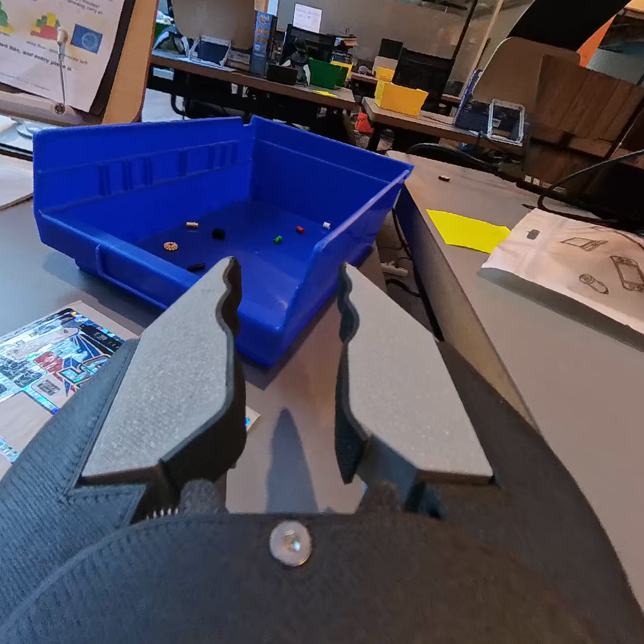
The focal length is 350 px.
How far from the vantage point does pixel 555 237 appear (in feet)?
0.917

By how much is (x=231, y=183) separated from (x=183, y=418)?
411 mm

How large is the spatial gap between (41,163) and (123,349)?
0.738 feet

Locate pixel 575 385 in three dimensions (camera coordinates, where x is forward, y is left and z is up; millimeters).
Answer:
(172, -111, -27)

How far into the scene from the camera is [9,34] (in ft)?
1.120

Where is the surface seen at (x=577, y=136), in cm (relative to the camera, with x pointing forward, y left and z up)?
(50.8, -34.6, 25.9)

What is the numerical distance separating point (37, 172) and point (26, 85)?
0.253 m

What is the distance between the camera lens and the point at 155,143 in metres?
0.296

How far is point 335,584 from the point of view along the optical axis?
0.159 ft

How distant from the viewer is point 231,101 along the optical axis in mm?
1490

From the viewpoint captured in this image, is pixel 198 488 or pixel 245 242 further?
pixel 245 242

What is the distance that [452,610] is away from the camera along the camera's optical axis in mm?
48

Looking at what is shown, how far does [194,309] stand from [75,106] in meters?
0.430

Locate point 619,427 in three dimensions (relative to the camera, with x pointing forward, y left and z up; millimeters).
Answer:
(158, -117, -41)

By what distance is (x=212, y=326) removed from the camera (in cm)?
9.5

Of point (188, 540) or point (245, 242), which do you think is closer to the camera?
point (188, 540)

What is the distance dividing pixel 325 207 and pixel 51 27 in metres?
0.371

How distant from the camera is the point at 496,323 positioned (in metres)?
0.200

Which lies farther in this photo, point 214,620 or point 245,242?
point 245,242

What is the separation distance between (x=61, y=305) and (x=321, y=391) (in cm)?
19.3

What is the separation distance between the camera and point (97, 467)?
0.061 m
